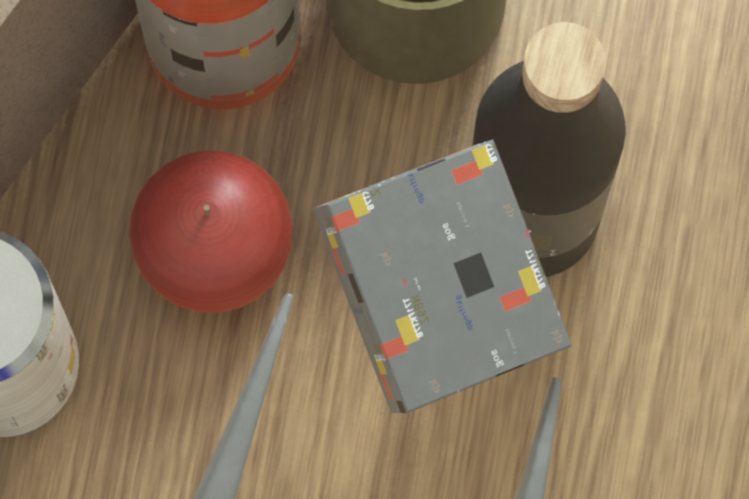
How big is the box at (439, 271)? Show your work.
Actual size ≈ 8.2 cm
Edge pixels: (402, 174), (482, 382)
Size in the image = √((482 - 402)² + (382 - 174)²) = 223 px
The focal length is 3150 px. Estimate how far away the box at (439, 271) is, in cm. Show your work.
Depth = focal length × actual size / size in the image = 3150 × 8.2 / 223 = 115.8 cm
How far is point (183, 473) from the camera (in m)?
1.359
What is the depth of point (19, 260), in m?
1.255
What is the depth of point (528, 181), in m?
1.236
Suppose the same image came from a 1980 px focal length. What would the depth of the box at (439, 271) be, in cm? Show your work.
Depth = focal length × actual size / size in the image = 1980 × 8.2 / 223 = 72.8 cm
